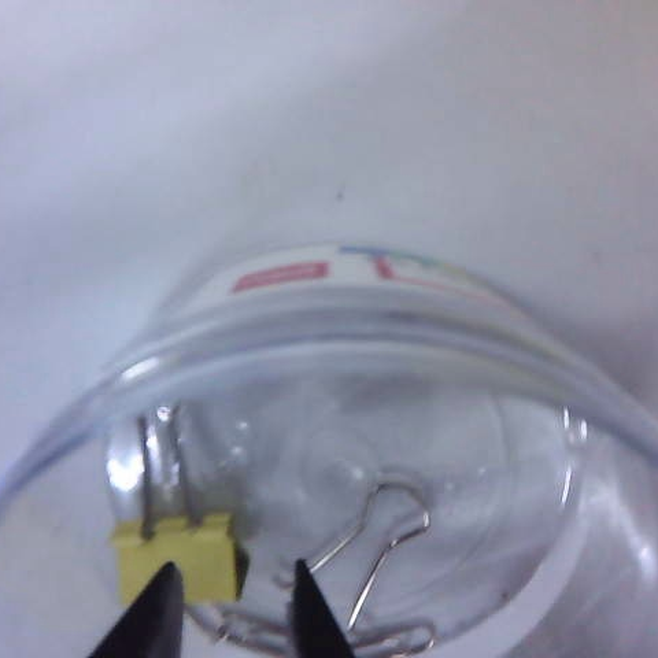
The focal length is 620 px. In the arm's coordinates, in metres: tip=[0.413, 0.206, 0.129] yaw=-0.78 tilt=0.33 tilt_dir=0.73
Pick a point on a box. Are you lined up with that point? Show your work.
Box: pixel (332, 331)
Where the gripper would land: (255, 470)
Offset right in the image ≈ 0.015 m
Offset up in the image ≈ 0.030 m
Image right, in the arm's axes = (cos(yaw), sin(yaw)) = (cos(-0.78), sin(-0.78)) = (0.711, -0.703)
Image up, in the arm's axes = (-sin(yaw), cos(yaw)) = (0.703, 0.711)
Move = offset right × image right + offset up × image up = 0.015 × (0.711, -0.703) + 0.030 × (0.703, 0.711) = (0.032, 0.011) m
New position = tip + move = (0.413, 0.206) + (0.032, 0.011) = (0.445, 0.217) m
Length of the move = √(0.032² + 0.011²) = 0.034 m
Lined up (within 0.02 m)? 0.034 ≥ 0.02, so no
